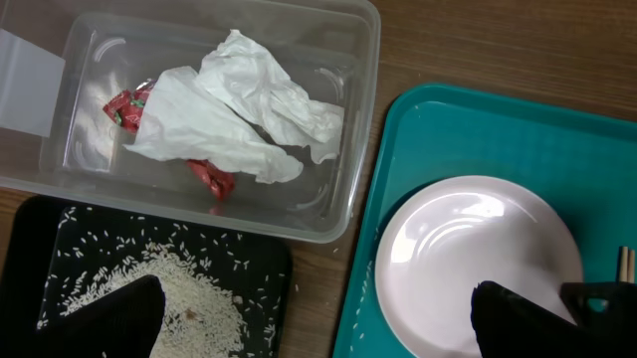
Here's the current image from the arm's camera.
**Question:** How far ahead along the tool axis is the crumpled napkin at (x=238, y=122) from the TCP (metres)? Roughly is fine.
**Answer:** 0.23 m.

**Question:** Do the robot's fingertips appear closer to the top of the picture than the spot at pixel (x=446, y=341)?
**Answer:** Yep.

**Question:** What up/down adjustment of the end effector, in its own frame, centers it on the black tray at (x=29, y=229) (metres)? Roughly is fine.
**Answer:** It's 0.12 m down.

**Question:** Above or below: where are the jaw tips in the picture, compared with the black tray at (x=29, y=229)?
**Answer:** In the picture, the jaw tips are below the black tray at (x=29, y=229).

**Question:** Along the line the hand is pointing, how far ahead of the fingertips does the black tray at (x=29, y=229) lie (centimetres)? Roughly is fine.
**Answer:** It's 20 cm.

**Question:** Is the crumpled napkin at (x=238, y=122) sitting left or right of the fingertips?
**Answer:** Left for the crumpled napkin at (x=238, y=122).

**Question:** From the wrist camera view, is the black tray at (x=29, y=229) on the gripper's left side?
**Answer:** yep

